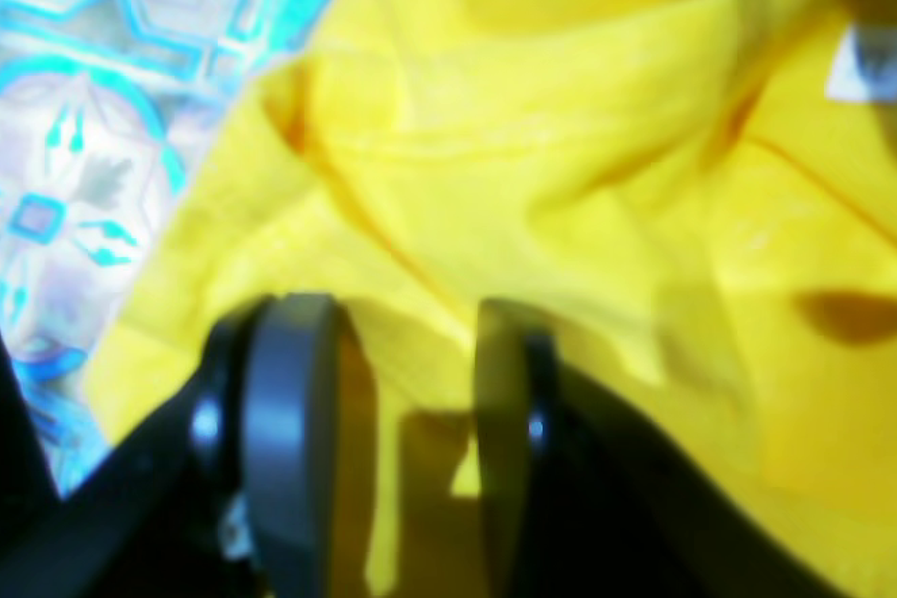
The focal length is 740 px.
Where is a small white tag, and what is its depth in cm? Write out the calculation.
Pixel: (871, 64)
Edges: (871, 103), (877, 26)
Apparent size = sqrt((877 - 871)^2 + (103 - 26)^2) = 77 px
Physical size ≈ 1.4 cm
Distance from the camera = focal length * physical size / apparent size = 740 * 1.4 / 77 = 13.5 cm
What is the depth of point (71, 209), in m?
0.192
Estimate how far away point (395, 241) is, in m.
0.139
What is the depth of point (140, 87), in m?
0.187
